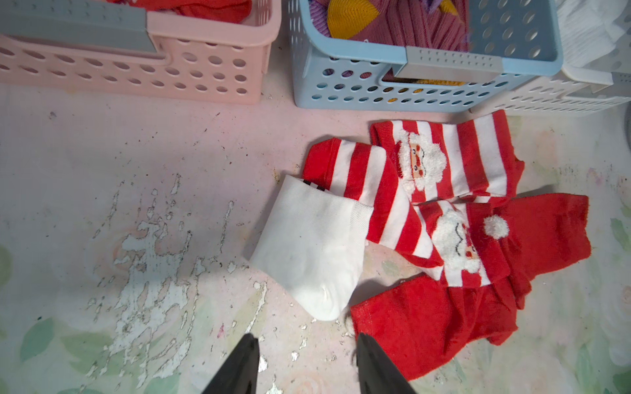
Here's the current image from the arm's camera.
remaining fingertip advance to the pink basket seen at (x=209, y=62) (cm) = 10
the blue basket seen at (x=338, y=69) L-R distance from jaws (cm) = right 2
the red Santa sock seen at (x=452, y=160) distance from fingertips (cm) = 23
the pink basket seen at (x=209, y=62) lateral side relative to the gripper = left
Camera frame vertical offset sign from the tool axis for the blue basket seen at (x=338, y=69) = up
the blue basket seen at (x=338, y=69) depth estimate (cm) = 15
